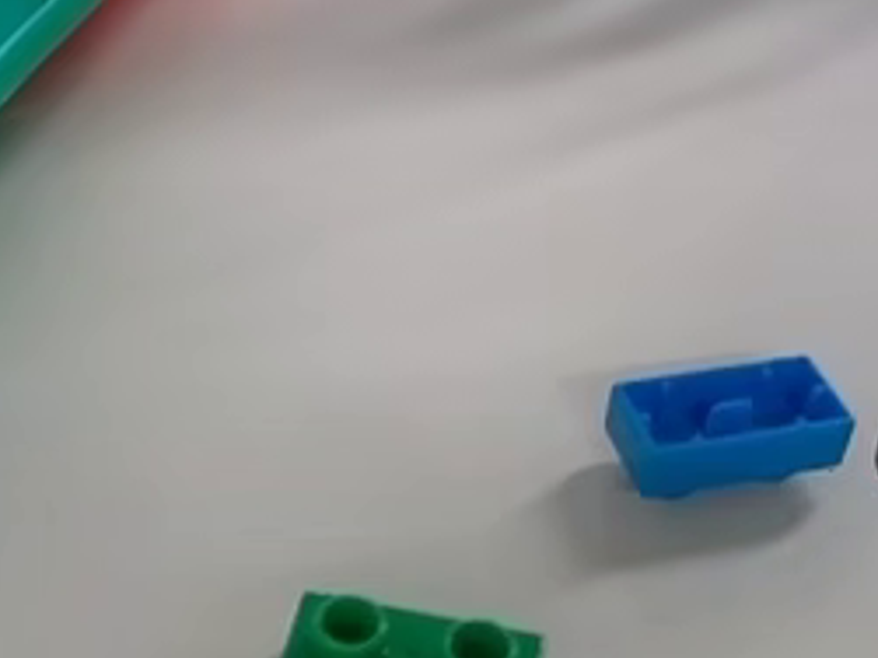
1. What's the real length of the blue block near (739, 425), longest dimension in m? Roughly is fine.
0.03m
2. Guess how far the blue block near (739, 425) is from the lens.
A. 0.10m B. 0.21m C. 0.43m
B. 0.21m
